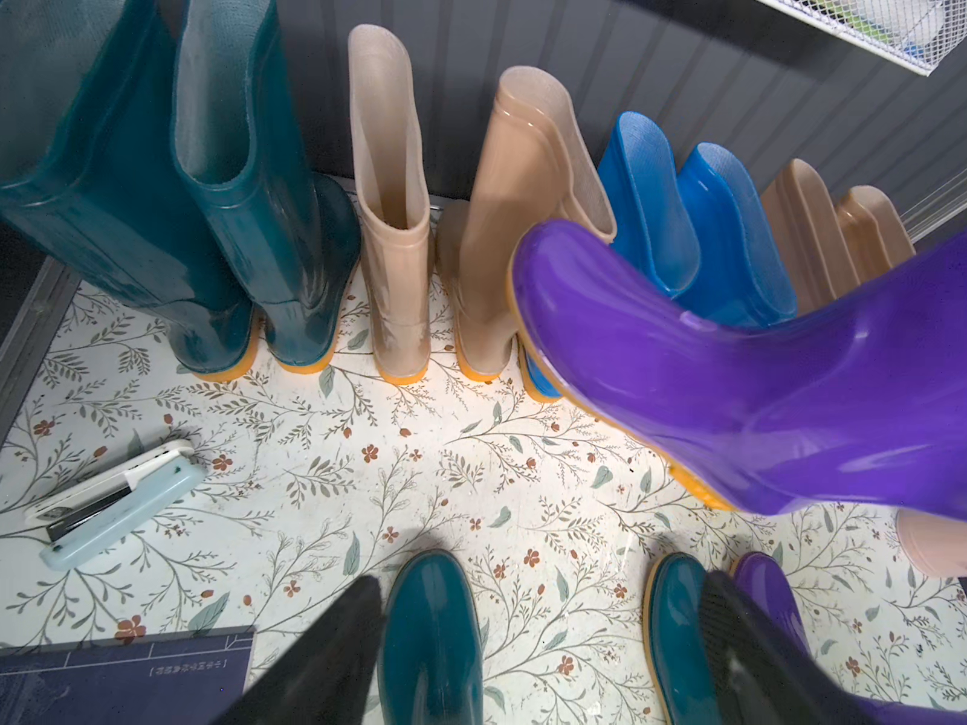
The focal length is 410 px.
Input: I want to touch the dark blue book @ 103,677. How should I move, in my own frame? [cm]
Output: Left by 31.5 centimetres, then down by 23.5 centimetres, then forward by 10.3 centimetres
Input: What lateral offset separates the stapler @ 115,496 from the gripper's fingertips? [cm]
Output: Left by 33.6 centimetres
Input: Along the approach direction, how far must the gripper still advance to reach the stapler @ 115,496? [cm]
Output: 18.0 centimetres
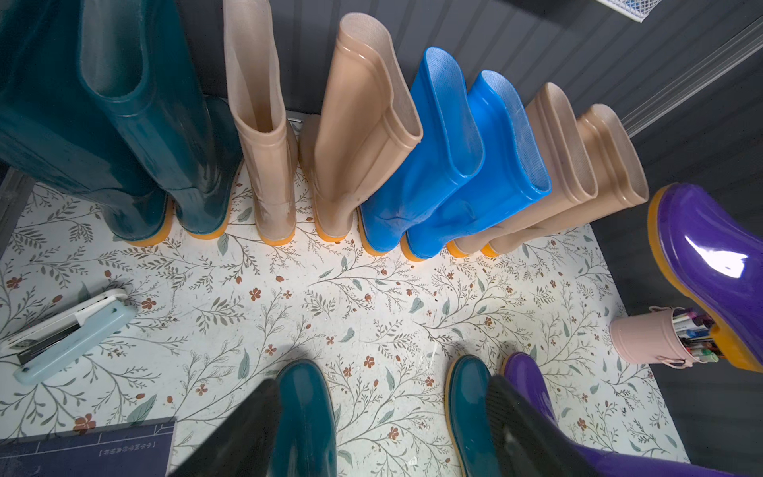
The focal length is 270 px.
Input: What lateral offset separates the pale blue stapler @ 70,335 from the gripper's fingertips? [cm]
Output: Left by 34.1 centimetres
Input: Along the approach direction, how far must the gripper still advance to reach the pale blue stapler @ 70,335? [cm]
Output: 15.4 centimetres
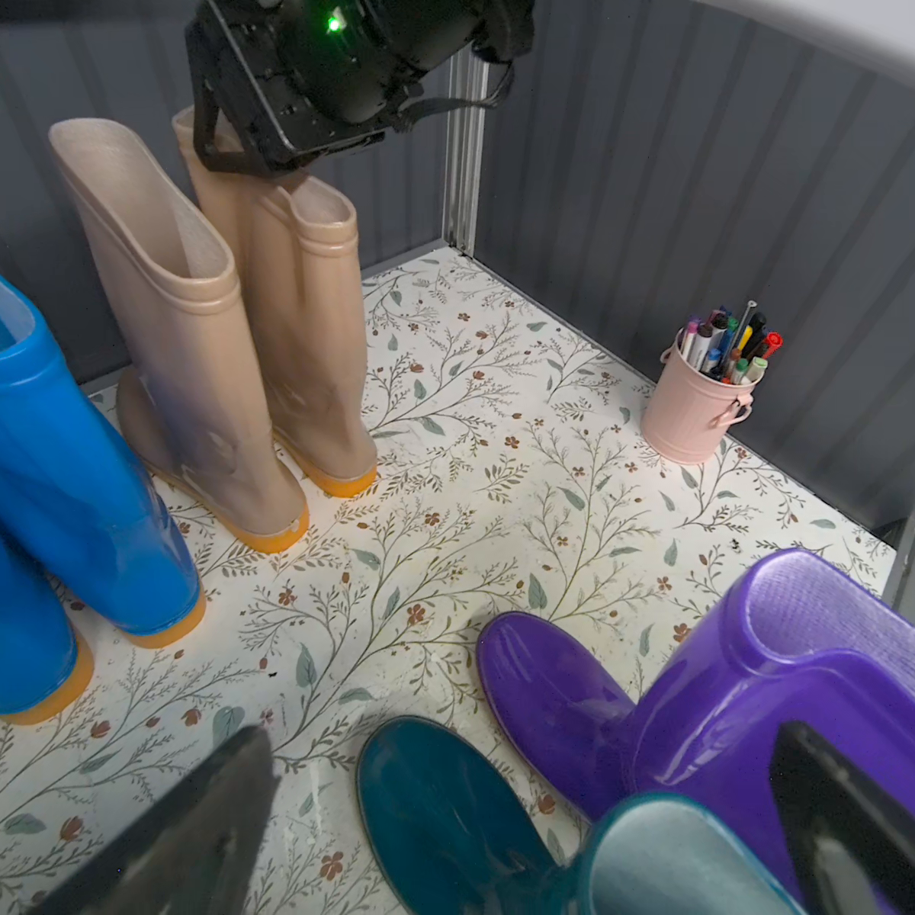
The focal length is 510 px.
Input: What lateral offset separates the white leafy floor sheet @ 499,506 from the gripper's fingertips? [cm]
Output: Left by 1.9 centimetres
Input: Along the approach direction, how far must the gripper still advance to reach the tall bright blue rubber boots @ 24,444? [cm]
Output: 13.4 centimetres
